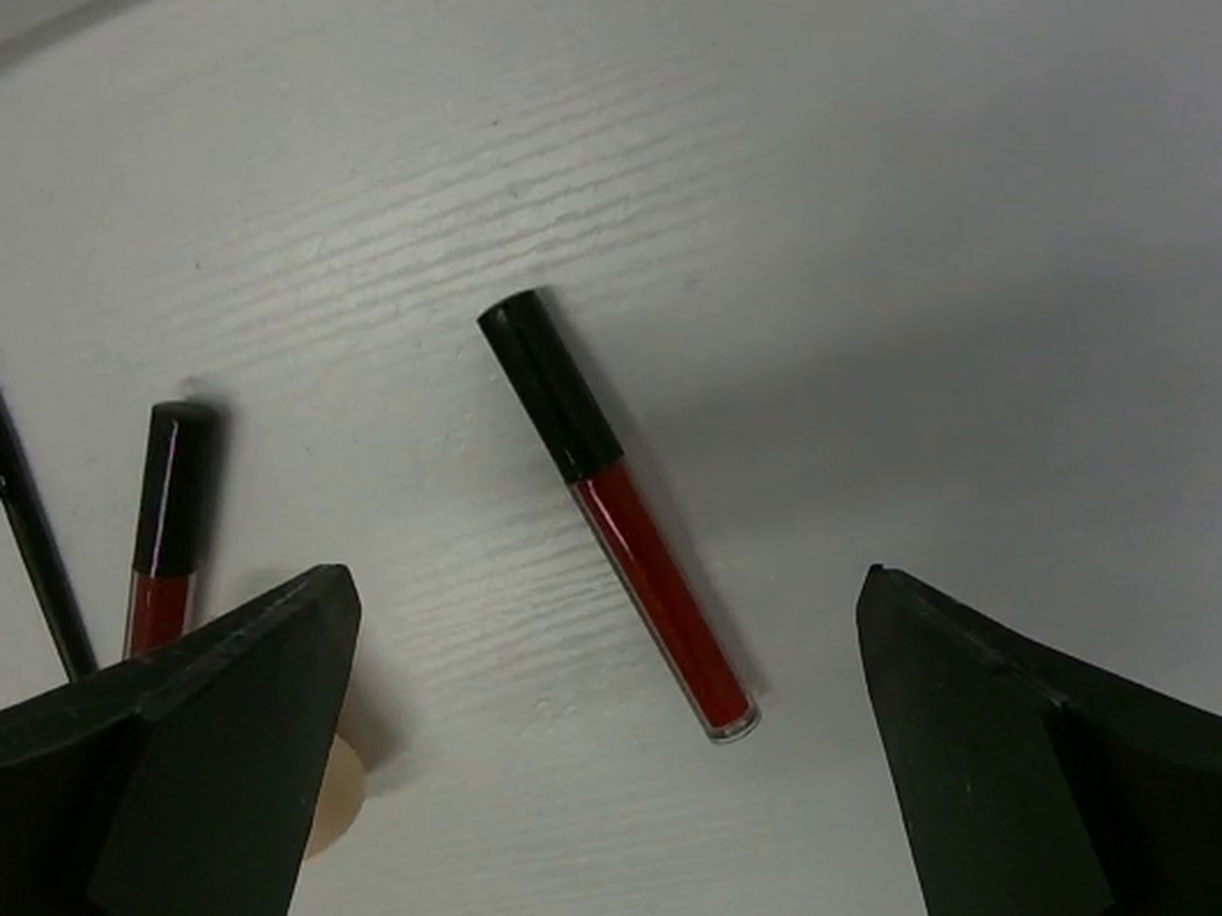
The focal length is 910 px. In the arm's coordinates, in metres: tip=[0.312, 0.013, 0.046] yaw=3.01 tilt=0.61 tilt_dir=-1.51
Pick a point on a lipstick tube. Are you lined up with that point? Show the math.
Lipstick tube: at (617, 514)
Where the gripper would land if lowered vertically: (629, 518)
Error right in the picture ≈ -0.002 m
Error up in the picture ≈ 0.001 m
Picture right, in the arm's axes = (cos(yaw), sin(yaw)) = (cos(3.01), sin(3.01)) = (-0.991, 0.131)
Picture up, in the arm's axes = (-sin(yaw), cos(yaw)) = (-0.131, -0.991)
Move = error right × picture right + error up × picture up = -0.002 × (-0.991, 0.131) + 0.001 × (-0.131, -0.991) = (0.002, -0.001) m
Target = tip + move = (0.312, 0.013) + (0.002, -0.001) = (0.314, 0.012) m
Length of the move = √(0.002² + (-0.001)²) = 0.002 m
Lined up (within 0.02 m)? 0.002 < 0.02, so yes
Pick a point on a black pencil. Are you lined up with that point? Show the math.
Black pencil: at (17, 486)
Where the gripper would land if lowered vertically: (629, 518)
Error right in the picture ≈ -0.145 m
Error up in the picture ≈ 0.000 m
Picture right, in the arm's axes = (cos(yaw), sin(yaw)) = (cos(3.01), sin(3.01)) = (-0.991, 0.131)
Picture up, in the arm's axes = (-sin(yaw), cos(yaw)) = (-0.131, -0.991)
Move = error right × picture right + error up × picture up = -0.145 × (-0.991, 0.131) + 0.000 × (-0.131, -0.991) = (0.144, -0.019) m
Target = tip + move = (0.312, 0.013) + (0.144, -0.019) = (0.456, -0.006) m
Length of the move = √(0.144² + (-0.019)²) = 0.145 m
Lined up (within 0.02 m)? 0.145 ≥ 0.02, so no
